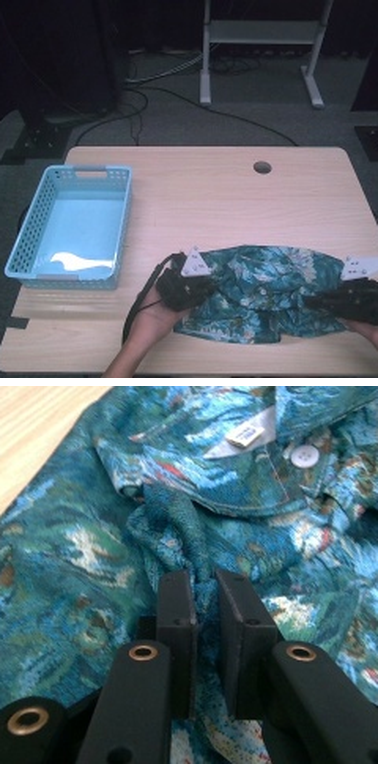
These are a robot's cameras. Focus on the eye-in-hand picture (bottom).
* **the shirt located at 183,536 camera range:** 145 millimeters.
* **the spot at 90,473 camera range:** 168 millimeters.
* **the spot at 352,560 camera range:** 161 millimeters.
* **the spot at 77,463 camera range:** 169 millimeters.
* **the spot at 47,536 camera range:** 131 millimeters.
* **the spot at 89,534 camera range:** 140 millimeters.
